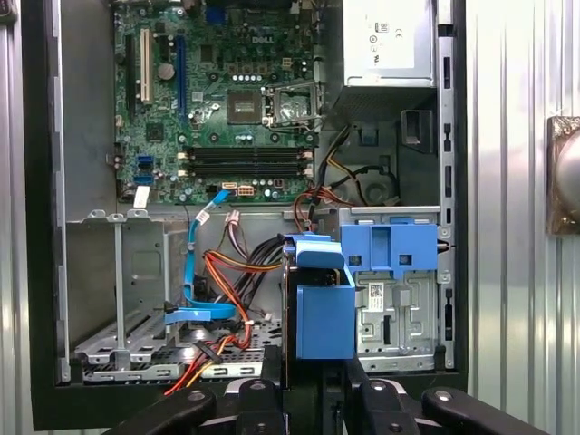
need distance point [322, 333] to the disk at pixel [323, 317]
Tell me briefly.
Approximately 5 millimetres.
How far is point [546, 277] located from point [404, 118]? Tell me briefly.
About 348 millimetres, straight-line.
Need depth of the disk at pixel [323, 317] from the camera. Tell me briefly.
Roughly 123 millimetres from the viewpoint.
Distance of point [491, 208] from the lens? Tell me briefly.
Roughly 478 millimetres from the viewpoint.
